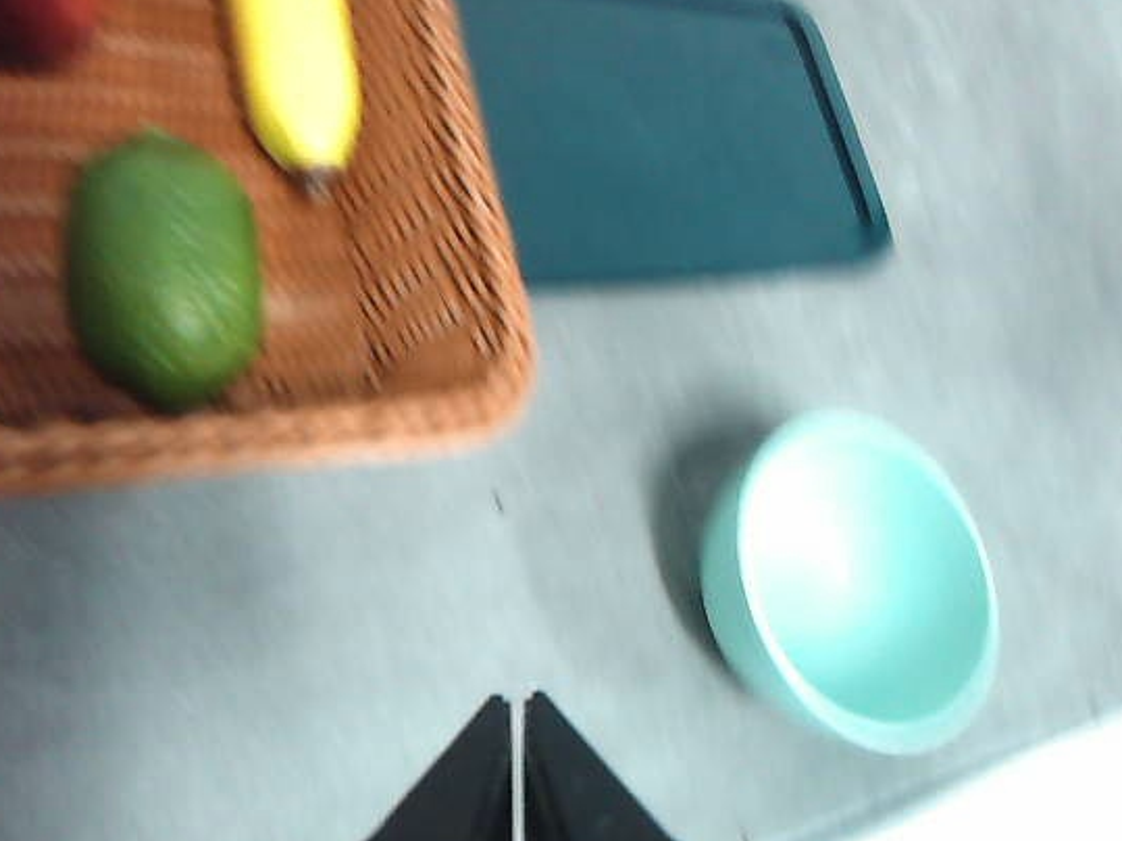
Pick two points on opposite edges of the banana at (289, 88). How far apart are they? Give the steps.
Actual span ~ 3.9 cm
Edges: (245, 96), (359, 77)
Span in pixels = sqrt((359 - 245)**2 + (96 - 77)**2) = 116 px
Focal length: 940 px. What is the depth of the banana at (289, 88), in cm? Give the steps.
Depth = focal length * actual span / span in pixels = 940 * 3.9 / 116 = 31.6 cm
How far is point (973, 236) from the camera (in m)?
0.527
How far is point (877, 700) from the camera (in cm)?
35.9
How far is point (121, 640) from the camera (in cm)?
28.2
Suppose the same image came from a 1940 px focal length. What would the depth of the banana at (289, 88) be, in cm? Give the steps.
Depth = focal length * actual span / span in pixels = 1940 * 3.9 / 116 = 65.2 cm
